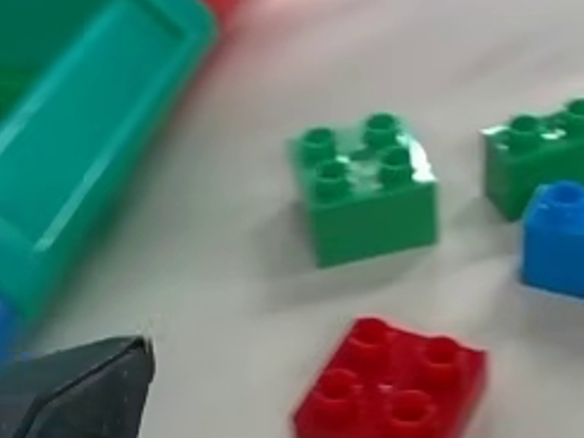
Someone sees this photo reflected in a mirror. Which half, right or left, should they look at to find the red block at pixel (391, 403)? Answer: Left
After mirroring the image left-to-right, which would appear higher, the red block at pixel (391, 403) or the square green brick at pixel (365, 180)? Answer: The square green brick
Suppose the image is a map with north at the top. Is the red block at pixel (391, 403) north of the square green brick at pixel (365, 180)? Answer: No
